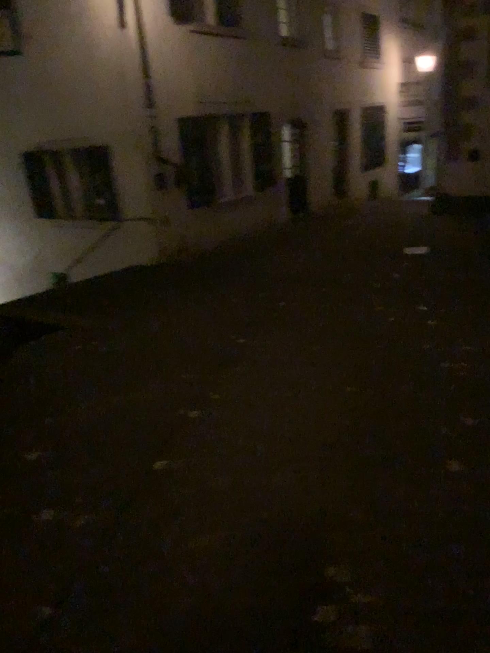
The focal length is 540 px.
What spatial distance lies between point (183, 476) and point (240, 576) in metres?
0.96

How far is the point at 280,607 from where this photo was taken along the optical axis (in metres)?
2.02

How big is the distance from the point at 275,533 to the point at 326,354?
2.62m

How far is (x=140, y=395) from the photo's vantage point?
4430 millimetres

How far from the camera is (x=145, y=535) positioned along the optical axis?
2.57 metres

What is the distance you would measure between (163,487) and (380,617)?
143cm

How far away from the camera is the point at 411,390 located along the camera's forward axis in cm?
390

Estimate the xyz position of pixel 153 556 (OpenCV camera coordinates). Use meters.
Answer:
(-0.40, 1.06, 2.41)

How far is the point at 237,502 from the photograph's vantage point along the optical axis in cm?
277

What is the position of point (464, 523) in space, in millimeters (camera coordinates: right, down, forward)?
(964, 890, 2363)

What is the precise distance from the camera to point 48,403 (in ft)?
14.2

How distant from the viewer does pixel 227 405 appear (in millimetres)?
4090

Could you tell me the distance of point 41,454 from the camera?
348 centimetres

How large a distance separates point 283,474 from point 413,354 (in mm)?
2119

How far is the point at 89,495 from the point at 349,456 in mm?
1472

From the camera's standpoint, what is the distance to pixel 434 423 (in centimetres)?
335

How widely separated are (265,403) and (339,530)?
1.67 meters

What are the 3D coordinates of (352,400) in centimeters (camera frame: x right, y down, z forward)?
(78, 58, 387)
